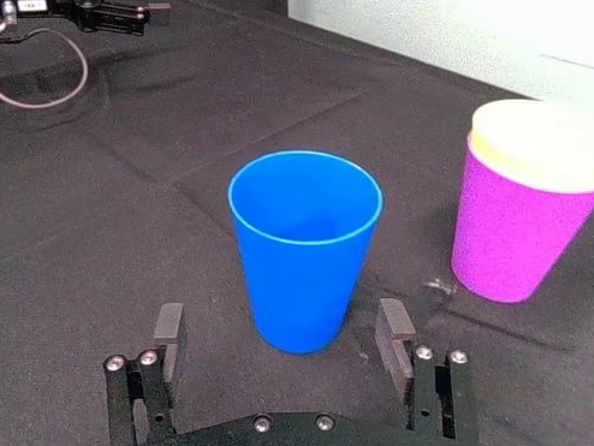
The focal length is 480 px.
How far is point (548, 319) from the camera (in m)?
0.242
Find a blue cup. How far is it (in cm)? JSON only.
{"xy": [306, 248], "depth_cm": 17.4}
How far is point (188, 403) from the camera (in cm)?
20.8
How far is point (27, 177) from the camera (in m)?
0.351
